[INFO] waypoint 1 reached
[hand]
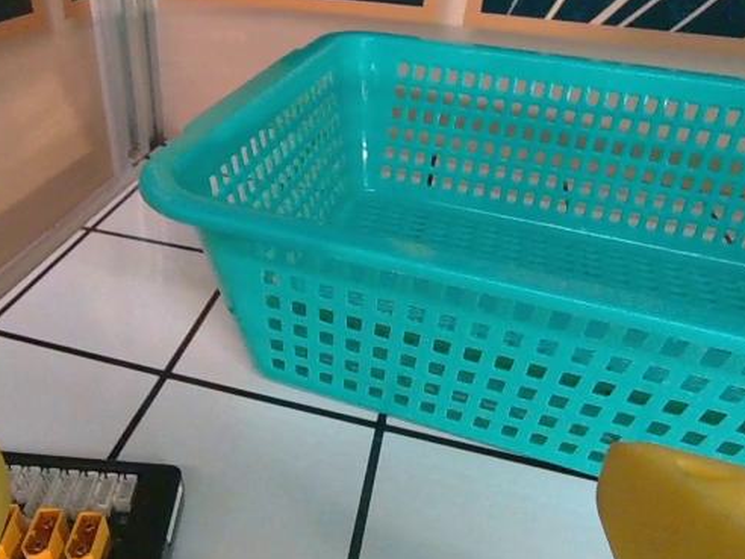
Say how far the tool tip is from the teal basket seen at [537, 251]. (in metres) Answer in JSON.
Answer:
{"value_m": 0.31}
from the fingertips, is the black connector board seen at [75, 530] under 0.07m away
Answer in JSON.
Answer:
{"value": false}
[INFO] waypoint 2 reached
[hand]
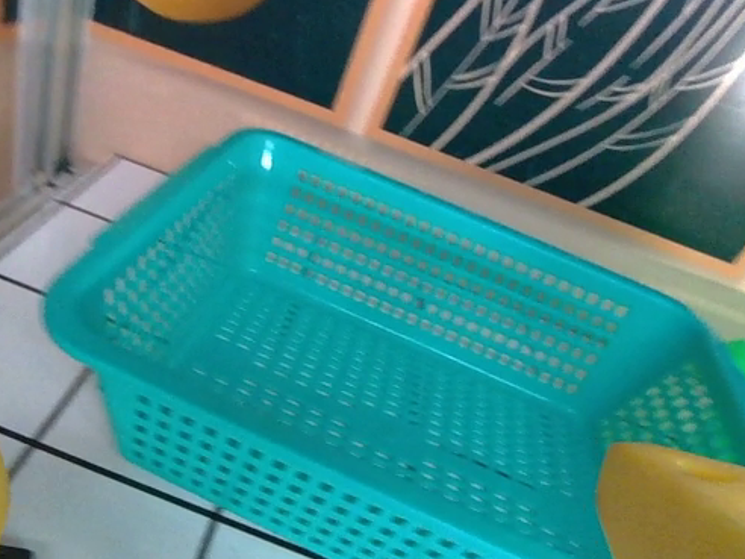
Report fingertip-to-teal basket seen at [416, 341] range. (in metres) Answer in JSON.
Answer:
{"value_m": 0.37}
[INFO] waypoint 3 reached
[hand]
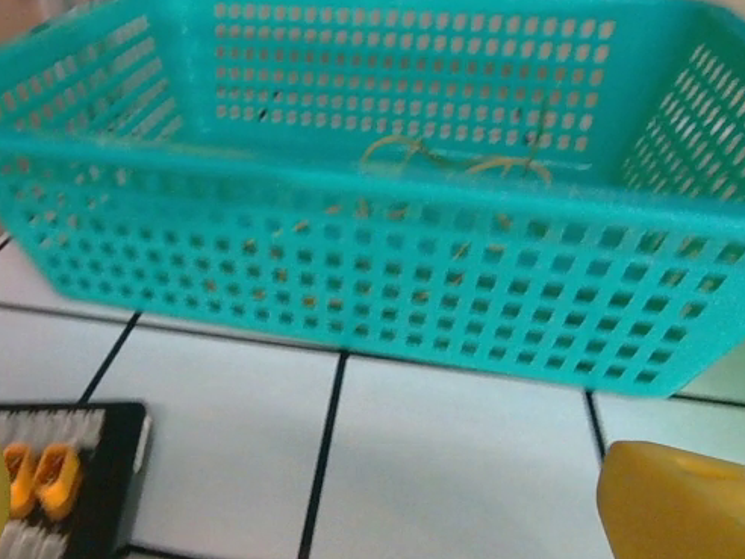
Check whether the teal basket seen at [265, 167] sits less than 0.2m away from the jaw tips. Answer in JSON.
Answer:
{"value": true}
